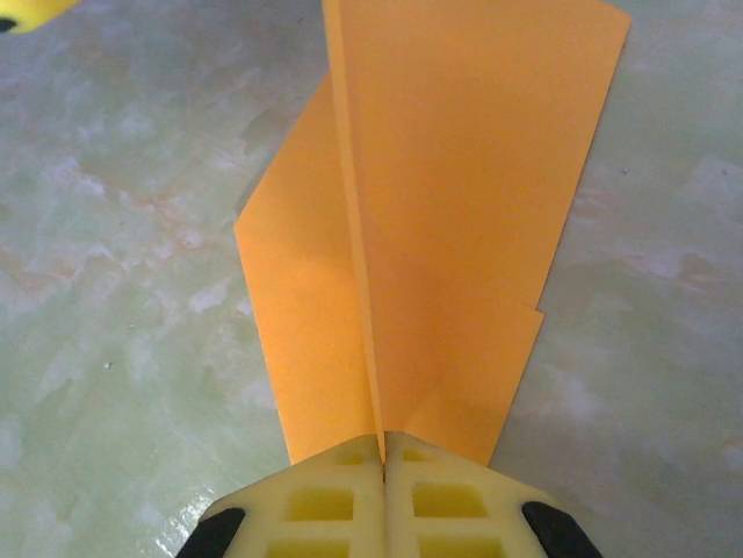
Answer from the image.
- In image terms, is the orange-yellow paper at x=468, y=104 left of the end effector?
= nope
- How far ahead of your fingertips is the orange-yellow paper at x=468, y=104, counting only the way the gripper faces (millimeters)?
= 80
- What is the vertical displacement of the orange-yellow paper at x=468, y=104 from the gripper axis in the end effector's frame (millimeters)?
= 63 up
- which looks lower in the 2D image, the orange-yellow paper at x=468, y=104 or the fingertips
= the fingertips
